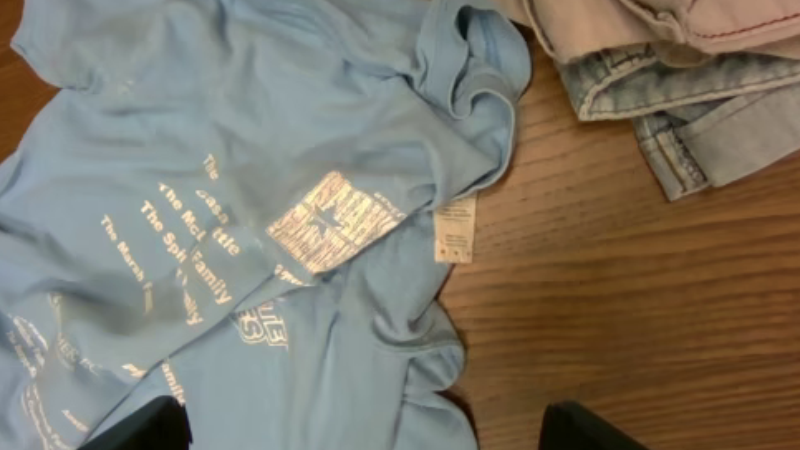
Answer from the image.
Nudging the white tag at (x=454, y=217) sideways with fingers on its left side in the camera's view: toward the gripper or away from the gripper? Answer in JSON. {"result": "away from the gripper"}
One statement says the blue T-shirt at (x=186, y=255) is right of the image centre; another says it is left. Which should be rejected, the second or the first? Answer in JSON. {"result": "the first"}
